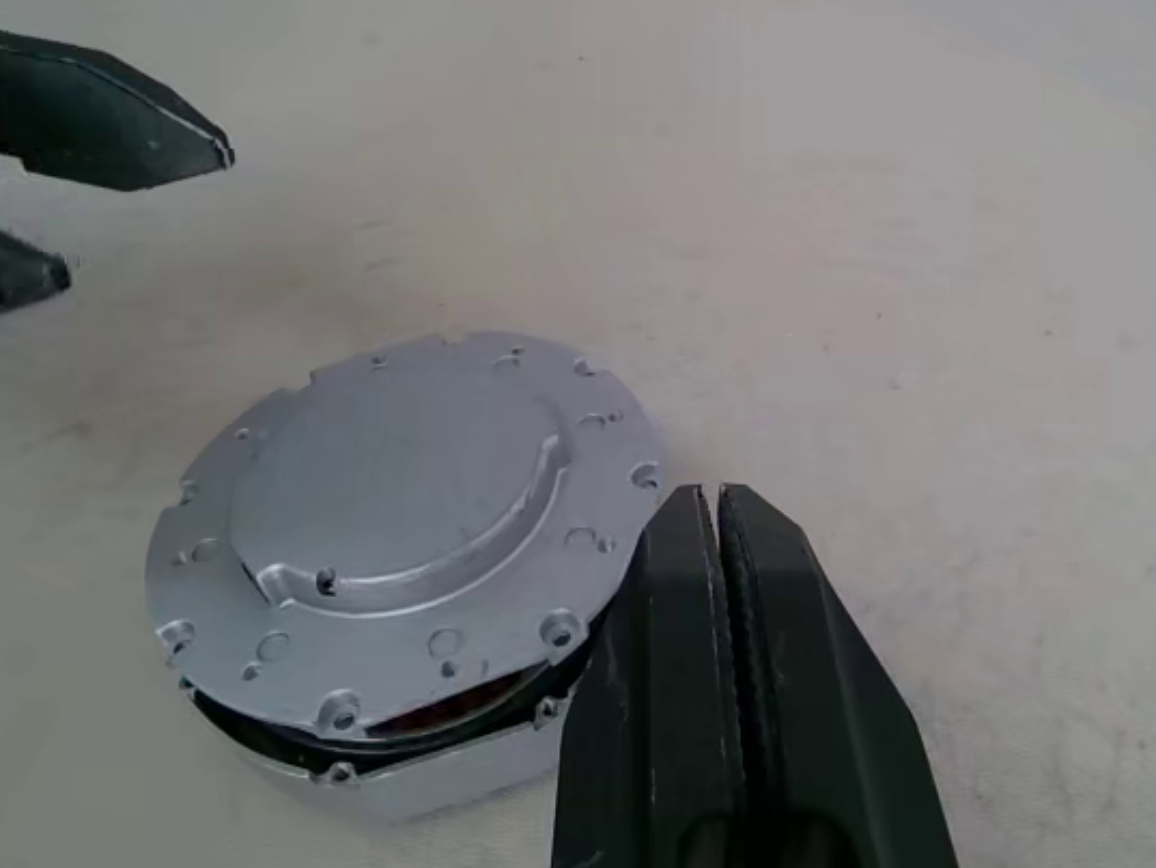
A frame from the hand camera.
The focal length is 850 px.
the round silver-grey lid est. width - 8.9 cm
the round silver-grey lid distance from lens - 12.5 cm
